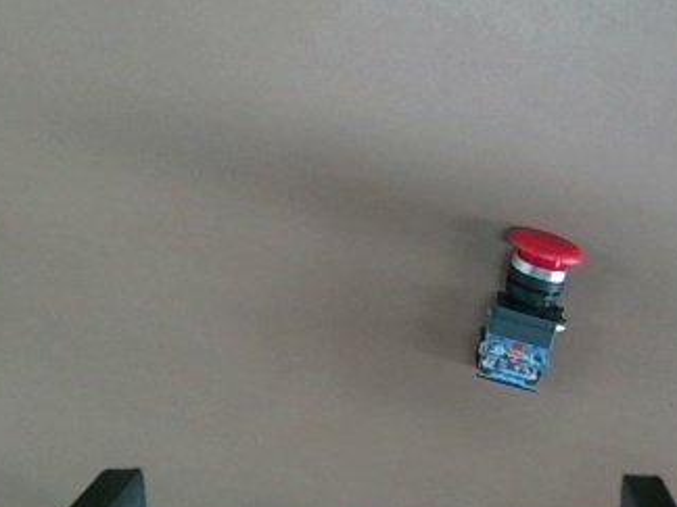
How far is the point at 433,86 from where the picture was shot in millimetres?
412

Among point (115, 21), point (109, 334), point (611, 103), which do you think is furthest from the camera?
point (109, 334)

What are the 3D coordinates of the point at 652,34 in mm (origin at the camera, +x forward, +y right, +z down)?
(388, 159, -111)

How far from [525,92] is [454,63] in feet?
0.130

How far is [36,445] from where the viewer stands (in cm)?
49.5

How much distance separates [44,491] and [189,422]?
9.8 centimetres

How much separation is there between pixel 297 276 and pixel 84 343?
0.128 m

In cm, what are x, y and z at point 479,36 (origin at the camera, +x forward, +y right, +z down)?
(40.3, 7.2, -11.1)

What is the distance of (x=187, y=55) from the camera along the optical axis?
430mm

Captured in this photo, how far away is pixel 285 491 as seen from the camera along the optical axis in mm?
477

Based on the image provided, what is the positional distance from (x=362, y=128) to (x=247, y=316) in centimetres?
12.2

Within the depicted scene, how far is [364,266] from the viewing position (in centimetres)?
44.0

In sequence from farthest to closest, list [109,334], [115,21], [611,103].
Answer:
[109,334] > [115,21] > [611,103]

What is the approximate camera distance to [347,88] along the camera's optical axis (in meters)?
0.420

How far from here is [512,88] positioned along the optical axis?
406 millimetres

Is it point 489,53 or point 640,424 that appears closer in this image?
point 489,53

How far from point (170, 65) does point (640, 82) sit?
245 mm

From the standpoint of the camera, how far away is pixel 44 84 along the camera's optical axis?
17.58 inches

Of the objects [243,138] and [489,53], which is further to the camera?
[243,138]

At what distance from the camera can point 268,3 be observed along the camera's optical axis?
0.417 metres

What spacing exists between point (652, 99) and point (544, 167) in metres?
0.066

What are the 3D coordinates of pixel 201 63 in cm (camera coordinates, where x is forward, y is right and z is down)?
(43.0, -7.1, -10.0)

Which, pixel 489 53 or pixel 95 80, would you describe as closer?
pixel 489 53
